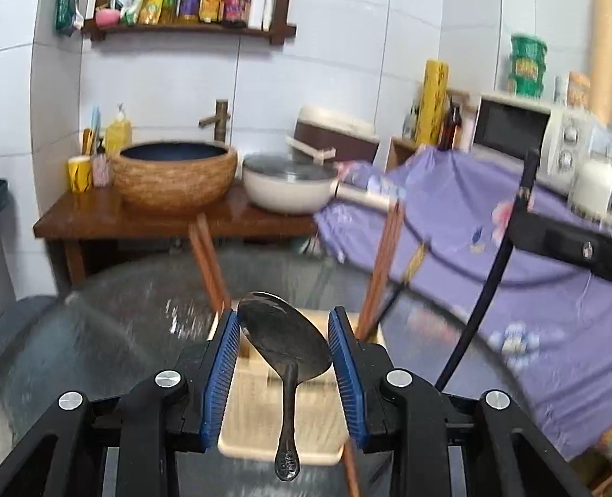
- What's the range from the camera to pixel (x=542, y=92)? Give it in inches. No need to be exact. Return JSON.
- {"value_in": 34}
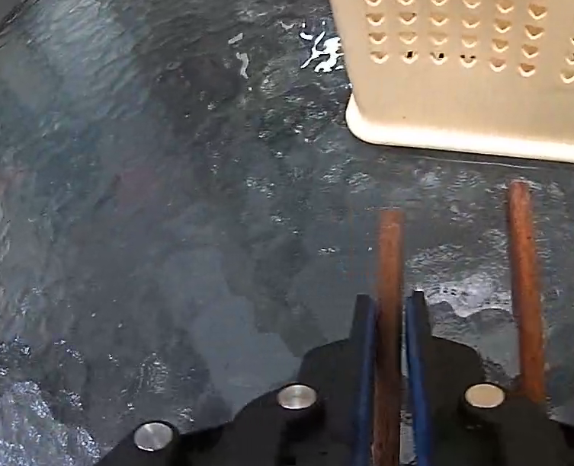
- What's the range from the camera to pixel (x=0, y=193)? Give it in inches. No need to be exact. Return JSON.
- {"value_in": 8}
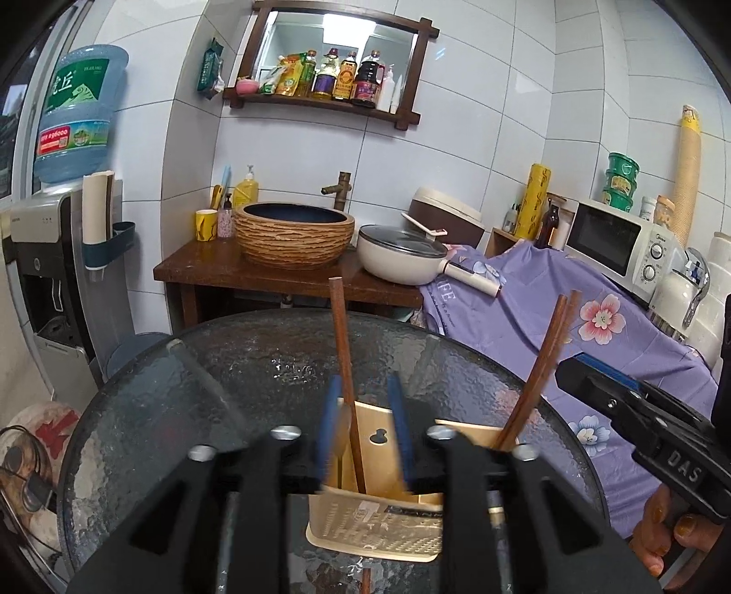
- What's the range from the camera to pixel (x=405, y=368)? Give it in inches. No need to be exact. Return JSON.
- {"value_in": 19}
